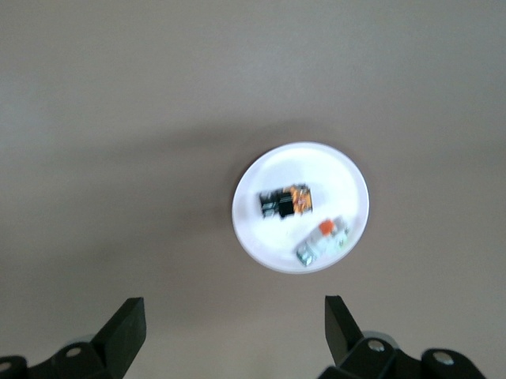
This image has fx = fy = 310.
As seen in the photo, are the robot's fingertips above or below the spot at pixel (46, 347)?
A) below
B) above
B
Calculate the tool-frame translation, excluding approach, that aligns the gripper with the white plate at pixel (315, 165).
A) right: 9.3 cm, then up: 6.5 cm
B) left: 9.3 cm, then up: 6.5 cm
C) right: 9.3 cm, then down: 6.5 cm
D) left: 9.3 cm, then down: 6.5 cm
A
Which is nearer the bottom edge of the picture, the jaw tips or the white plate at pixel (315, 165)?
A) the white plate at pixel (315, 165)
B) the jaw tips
B
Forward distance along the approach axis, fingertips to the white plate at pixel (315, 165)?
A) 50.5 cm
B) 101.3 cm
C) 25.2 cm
C
